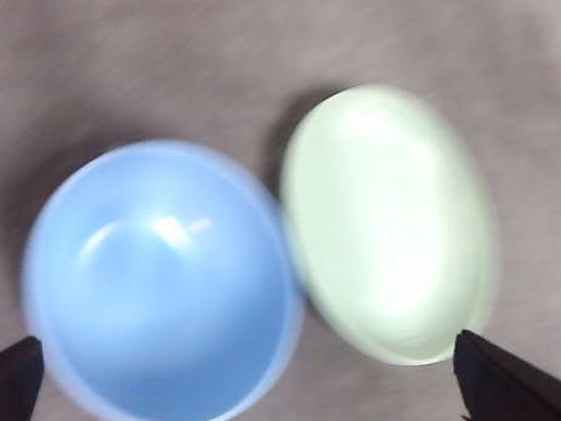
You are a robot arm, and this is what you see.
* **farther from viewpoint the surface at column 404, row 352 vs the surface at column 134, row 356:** The surface at column 404, row 352
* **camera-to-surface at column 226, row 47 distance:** 37.3 centimeters
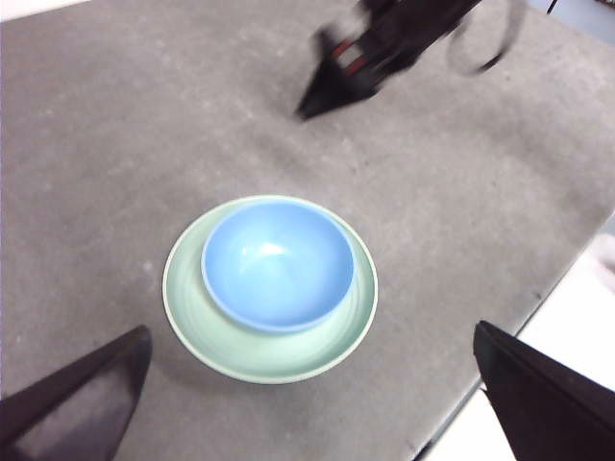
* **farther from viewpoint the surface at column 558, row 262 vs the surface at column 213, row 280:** The surface at column 558, row 262
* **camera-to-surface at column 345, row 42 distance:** 43.7 centimeters
